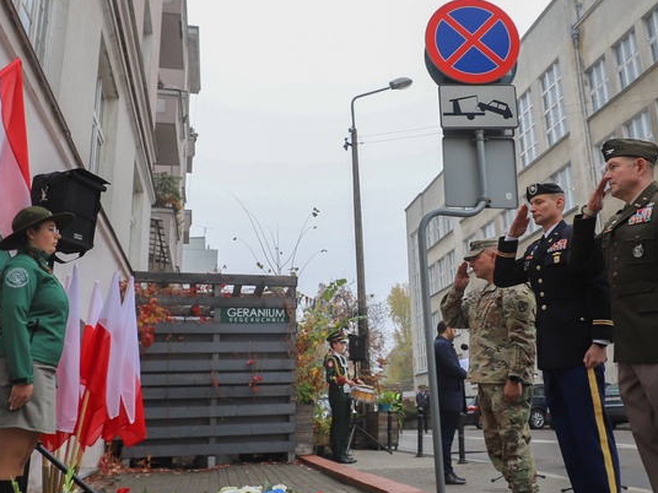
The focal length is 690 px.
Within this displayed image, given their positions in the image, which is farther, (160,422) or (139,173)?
(139,173)

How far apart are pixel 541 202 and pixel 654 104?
84.8 feet

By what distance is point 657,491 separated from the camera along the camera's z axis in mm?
3379

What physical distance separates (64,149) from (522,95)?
35.5 meters

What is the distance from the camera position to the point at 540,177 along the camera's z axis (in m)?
35.9

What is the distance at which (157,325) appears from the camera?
9.16m

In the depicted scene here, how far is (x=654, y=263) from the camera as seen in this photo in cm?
341

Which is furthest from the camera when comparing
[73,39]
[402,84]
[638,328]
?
[402,84]

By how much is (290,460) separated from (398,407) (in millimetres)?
3945

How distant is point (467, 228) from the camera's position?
45.5m

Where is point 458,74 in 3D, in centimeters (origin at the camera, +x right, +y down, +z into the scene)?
(96, -127, 526)

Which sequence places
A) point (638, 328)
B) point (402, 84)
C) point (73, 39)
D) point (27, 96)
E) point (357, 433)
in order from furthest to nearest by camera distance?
point (402, 84) > point (357, 433) > point (73, 39) > point (27, 96) > point (638, 328)

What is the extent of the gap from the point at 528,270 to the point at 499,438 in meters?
1.14

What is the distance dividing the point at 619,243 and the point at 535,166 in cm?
3433

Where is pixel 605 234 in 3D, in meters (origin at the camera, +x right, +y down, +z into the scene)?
(1.48, -0.05, 3.75)

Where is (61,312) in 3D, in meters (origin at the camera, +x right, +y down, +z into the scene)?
(-1.51, 0.37, 3.83)

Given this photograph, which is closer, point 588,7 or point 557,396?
point 557,396

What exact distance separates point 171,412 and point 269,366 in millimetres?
1472

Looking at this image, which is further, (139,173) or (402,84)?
(402,84)

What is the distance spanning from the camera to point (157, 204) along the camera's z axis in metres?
19.5

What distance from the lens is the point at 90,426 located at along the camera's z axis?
18.5 ft

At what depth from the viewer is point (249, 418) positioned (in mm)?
9192

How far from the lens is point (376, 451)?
39.2 ft
